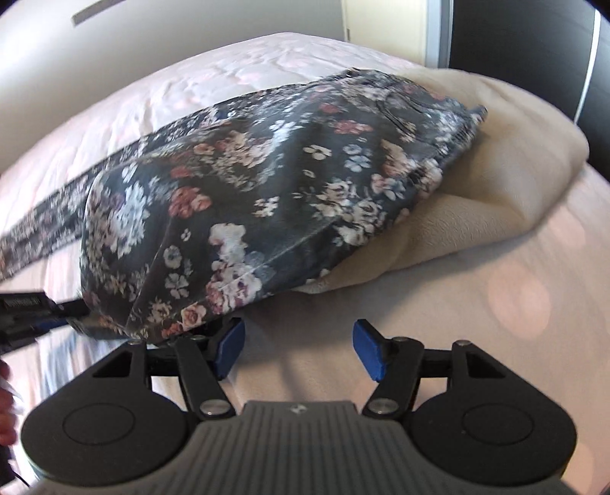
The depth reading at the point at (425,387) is 15.2 centimetres.
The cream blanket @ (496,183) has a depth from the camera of 21.1 centimetres.
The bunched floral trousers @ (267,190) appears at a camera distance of 16.7 centimetres.
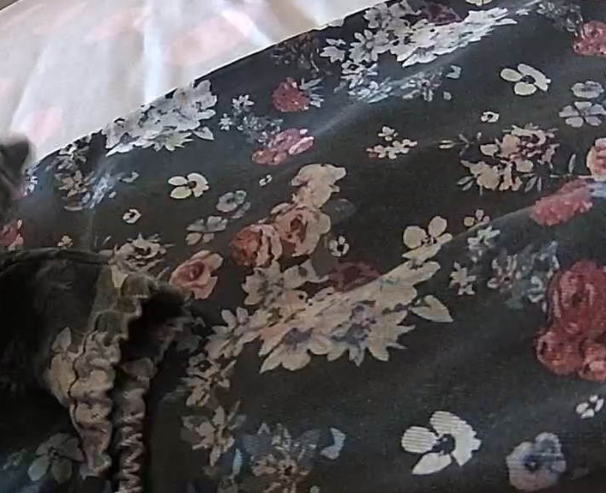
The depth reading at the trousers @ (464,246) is 15.8 centimetres.
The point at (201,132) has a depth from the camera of 28.6 centimetres.
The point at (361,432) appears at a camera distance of 13.7 centimetres.
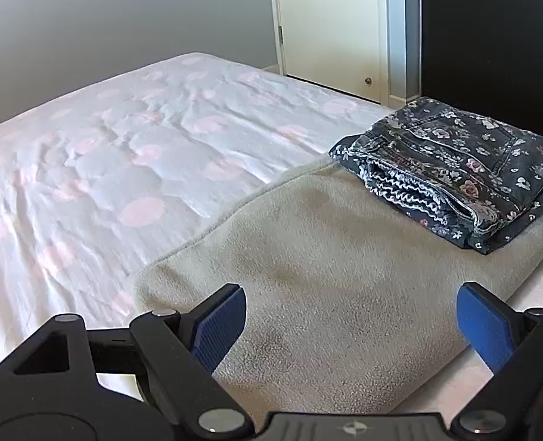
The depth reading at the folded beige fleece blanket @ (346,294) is 31.5 centimetres.
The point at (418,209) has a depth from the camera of 36.7 centimetres.
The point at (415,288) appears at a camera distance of 31.2 centimetres.
